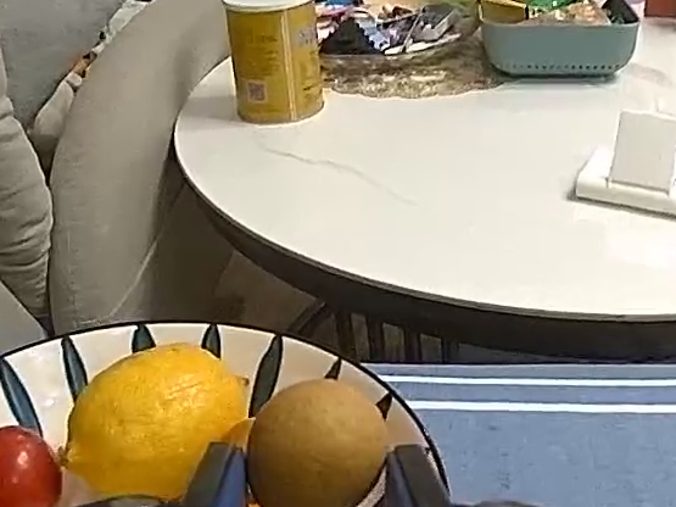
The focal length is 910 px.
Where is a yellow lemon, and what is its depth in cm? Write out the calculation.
Position in the image: (152, 419)
Edge pixels: (85, 488), (218, 357)
Apparent span = sqrt((218 - 85)^2 + (488 - 357)^2) = 187 px
Physical span ≈ 5.6 cm
Depth = focal length * physical span / apparent span = 910 * 5.6 / 187 = 27.3 cm
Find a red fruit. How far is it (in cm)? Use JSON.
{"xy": [14, 475], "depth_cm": 25.4}
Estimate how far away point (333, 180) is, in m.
0.732
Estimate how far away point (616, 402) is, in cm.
29.9
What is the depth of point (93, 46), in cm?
76.3
